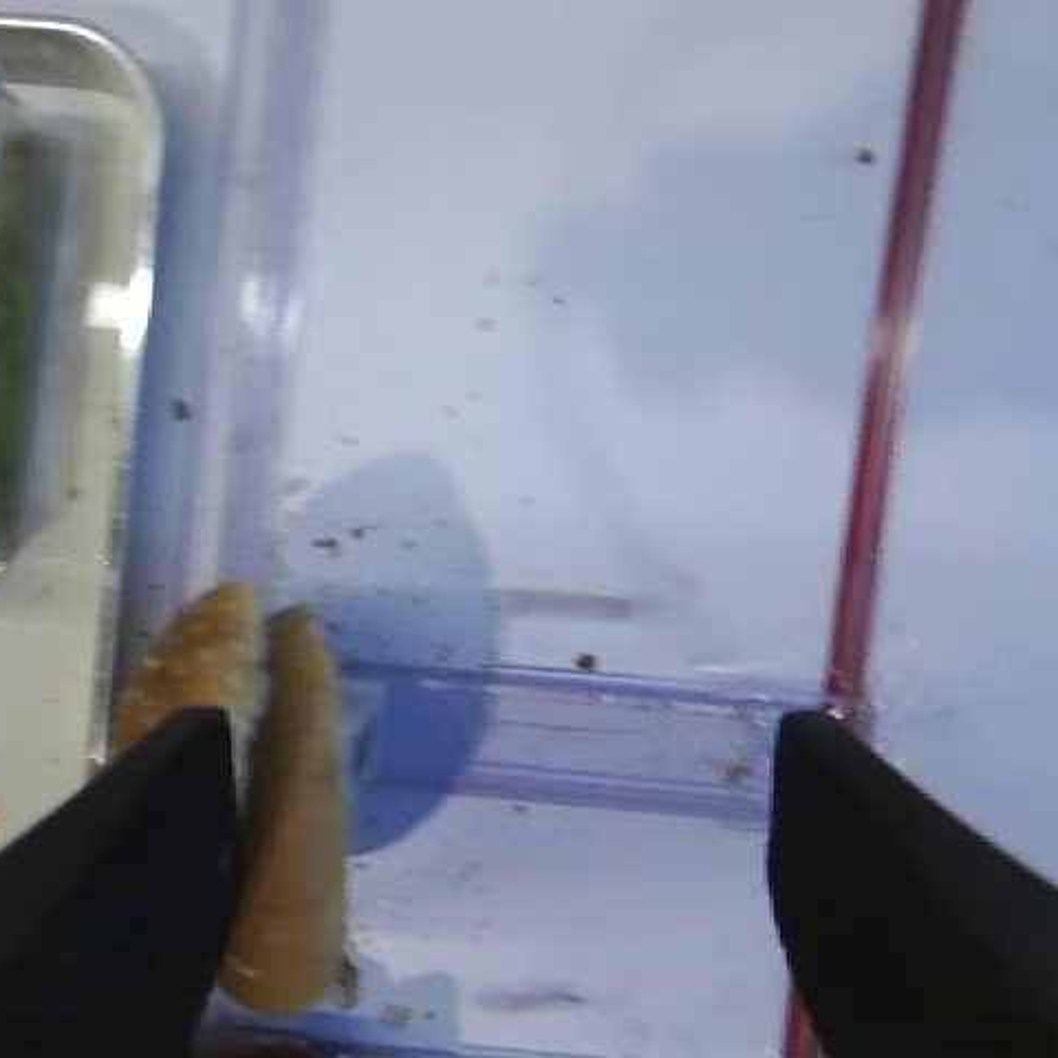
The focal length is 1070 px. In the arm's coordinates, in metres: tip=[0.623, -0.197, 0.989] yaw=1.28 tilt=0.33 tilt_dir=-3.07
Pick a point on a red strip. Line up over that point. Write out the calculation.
Red strip: at (929, 93)
Where the gripper would land: (577, 572)
Gap right in the image ≈ 0.088 m
Gap up in the image ≈ 0.127 m
Image right, in the arm's axes = (cos(yaw), sin(yaw)) = (cos(1.28), sin(1.28)) = (0.287, 0.958)
Image up, in the arm's axes = (-sin(yaw), cos(yaw)) = (-0.958, 0.287)
Move = gap right × image right + gap up × image up = 0.088 × (0.287, 0.958) + 0.127 × (-0.958, 0.287) = (-0.096, 0.121) m
Target = tip + move = (0.623, -0.197) + (-0.096, 0.121) = (0.527, -0.076) m
Length of the move = √((-0.096)² + 0.121²) = 0.154 m
Already lined up (within 0.02 m)? 0.154 ≥ 0.02, so no
